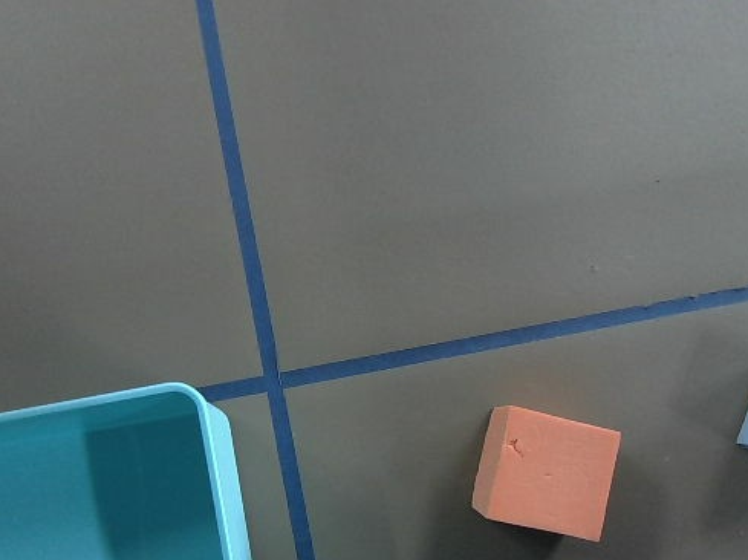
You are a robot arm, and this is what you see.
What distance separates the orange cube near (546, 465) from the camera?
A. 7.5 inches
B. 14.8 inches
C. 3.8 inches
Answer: B
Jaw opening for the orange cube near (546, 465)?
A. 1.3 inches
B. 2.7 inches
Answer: B
